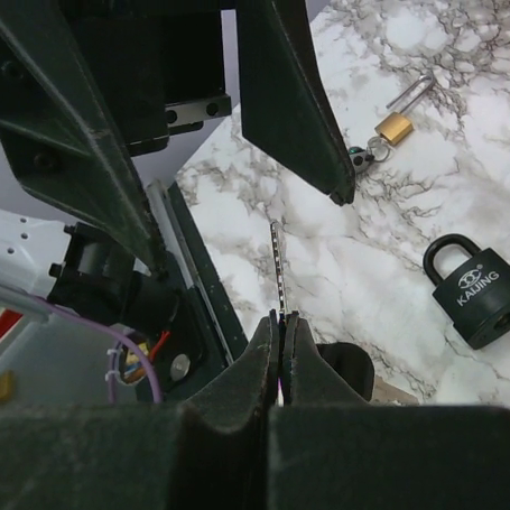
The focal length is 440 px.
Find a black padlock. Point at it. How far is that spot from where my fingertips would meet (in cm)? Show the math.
Where the fingertips would meet: at (287, 329), depth ≈ 14.9 cm
Black padlock: at (485, 296), depth ≈ 28.4 cm
Forward = object depth - fingertip depth = 28.4 - 14.9 = 13.5 cm
Right of the fingertips ≈ 12.3 cm
Down from the fingertips ≈ -0.3 cm
Straight-line distance = sqrt(forward^2 + right^2 + down^2) = sqrt(13.5^2 + 12.3^2 + (-0.3)^2) = 18.3 cm
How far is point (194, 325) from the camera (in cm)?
48.9
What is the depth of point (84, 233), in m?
0.430
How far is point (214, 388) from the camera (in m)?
0.089
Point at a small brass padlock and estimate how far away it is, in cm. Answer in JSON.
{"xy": [396, 126], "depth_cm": 42.5}
